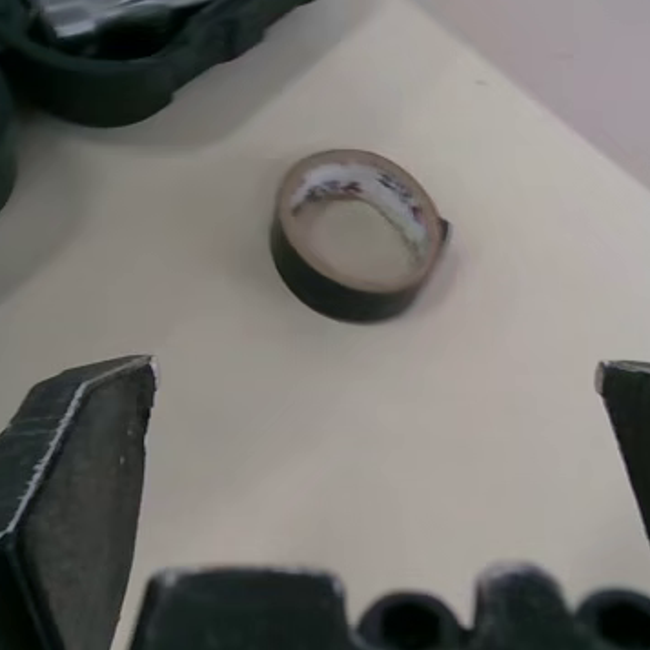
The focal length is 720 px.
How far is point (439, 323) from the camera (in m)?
0.226
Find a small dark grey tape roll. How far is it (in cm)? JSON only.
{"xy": [337, 175], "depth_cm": 22.8}
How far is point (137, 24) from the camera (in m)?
0.221
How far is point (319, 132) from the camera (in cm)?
25.0
